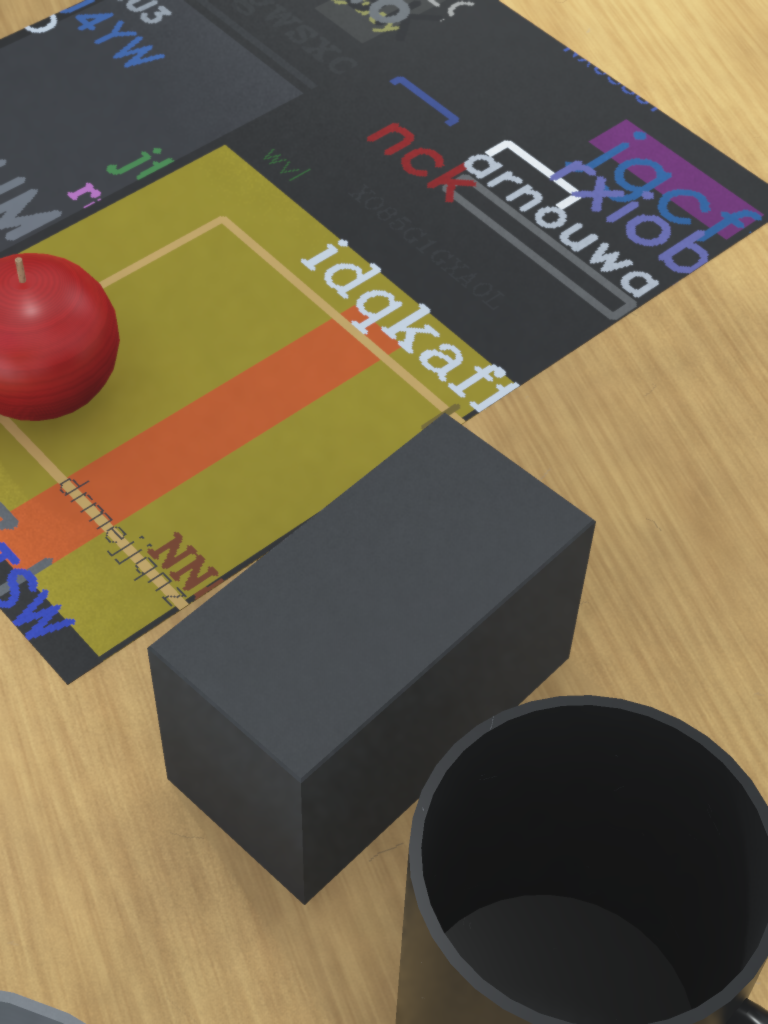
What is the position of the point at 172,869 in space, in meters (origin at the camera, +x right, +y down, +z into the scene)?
(-0.066, 0.111, 0.533)

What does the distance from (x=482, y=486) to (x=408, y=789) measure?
3.86 inches

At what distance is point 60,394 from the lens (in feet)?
2.017

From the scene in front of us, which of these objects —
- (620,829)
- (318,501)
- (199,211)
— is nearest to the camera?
(620,829)

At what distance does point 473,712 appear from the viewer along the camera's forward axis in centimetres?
54.1

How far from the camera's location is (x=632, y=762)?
1.498 ft

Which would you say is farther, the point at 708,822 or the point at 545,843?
the point at 545,843

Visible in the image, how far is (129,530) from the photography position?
0.614m

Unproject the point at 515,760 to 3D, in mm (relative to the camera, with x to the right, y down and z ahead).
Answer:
(35, 66, 455)

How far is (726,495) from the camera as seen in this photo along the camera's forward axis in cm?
63.1

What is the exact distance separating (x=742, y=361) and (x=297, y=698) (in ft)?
0.907

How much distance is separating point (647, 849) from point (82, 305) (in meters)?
0.280

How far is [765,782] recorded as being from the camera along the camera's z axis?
55.7 cm

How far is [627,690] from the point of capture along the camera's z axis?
578 mm

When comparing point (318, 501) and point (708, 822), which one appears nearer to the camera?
point (708, 822)

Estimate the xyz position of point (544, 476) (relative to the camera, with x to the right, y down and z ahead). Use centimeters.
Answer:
(6.0, -1.3, 63.4)

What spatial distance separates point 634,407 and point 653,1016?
0.244m

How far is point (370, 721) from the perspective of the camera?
478 millimetres

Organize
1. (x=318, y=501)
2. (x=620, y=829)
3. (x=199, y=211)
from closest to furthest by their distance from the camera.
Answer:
(x=620, y=829) → (x=318, y=501) → (x=199, y=211)

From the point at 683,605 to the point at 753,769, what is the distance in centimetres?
6.7

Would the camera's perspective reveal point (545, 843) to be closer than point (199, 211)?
Yes

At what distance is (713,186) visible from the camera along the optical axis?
2.412ft

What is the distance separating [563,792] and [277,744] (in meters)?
0.081
